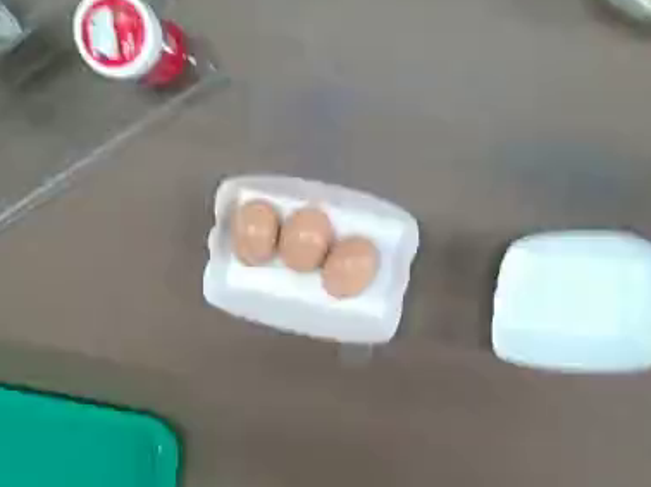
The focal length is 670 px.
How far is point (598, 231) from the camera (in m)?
0.558
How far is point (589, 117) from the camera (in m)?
0.542
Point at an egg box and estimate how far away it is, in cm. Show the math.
Position in the image: (285, 300)
Edge pixels: (208, 238), (409, 278)
Apparent span = √((409 − 208)² + (278 − 238)²) = 205 px
Actual span ≈ 17.8 cm
Distance = focal length × actual span ÷ apparent span = 670 × 17.8 ÷ 205 = 58.2 cm
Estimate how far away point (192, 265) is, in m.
0.604
